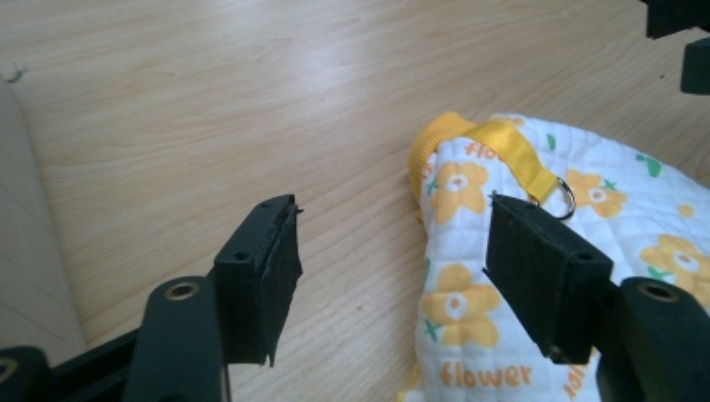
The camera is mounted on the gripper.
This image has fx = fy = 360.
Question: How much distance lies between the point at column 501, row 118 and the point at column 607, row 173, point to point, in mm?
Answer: about 59 mm

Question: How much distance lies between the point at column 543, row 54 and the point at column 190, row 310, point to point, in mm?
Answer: about 359 mm

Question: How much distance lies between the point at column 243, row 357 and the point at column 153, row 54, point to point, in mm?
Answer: about 283 mm

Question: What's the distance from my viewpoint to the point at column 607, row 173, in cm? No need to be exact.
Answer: about 18 cm

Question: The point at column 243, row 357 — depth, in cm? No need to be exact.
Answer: about 7 cm

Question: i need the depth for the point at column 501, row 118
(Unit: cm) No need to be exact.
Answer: about 18 cm

